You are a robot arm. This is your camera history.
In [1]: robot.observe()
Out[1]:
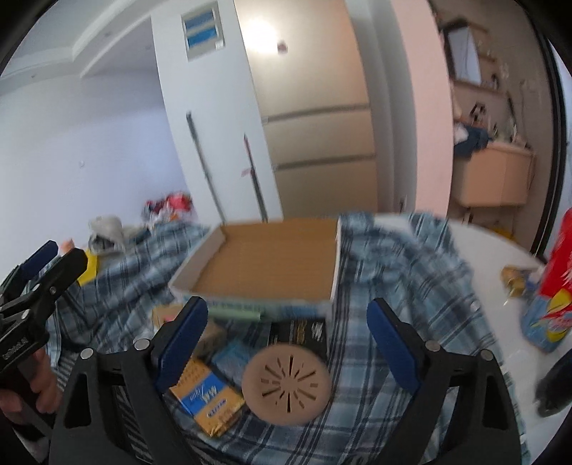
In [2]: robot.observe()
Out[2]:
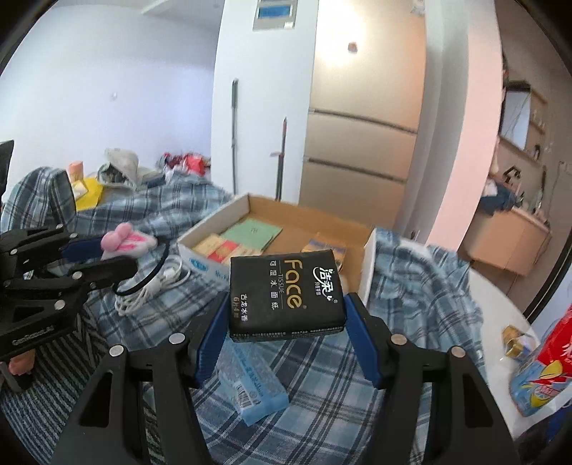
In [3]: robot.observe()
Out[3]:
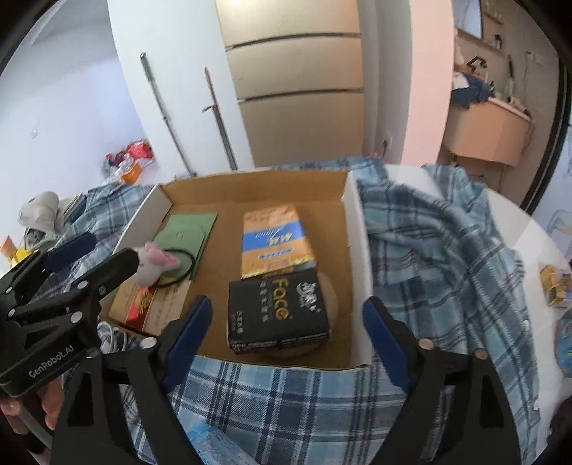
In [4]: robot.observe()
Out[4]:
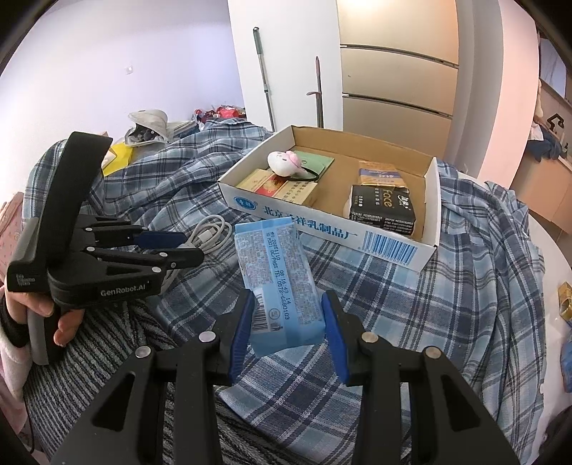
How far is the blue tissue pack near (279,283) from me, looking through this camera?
It's 116 millimetres away.
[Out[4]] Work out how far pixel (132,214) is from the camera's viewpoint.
Looks like 260 millimetres.
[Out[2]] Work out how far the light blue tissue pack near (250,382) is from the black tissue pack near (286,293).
My estimate is 92 millimetres.
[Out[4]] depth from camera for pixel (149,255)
146 millimetres, roughly.
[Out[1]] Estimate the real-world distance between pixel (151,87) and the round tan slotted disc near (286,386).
Estimated: 3930 millimetres.
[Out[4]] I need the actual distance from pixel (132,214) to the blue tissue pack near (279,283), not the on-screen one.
Best guess: 267 millimetres.
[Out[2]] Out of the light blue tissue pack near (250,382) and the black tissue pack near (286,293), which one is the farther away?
The light blue tissue pack is further.
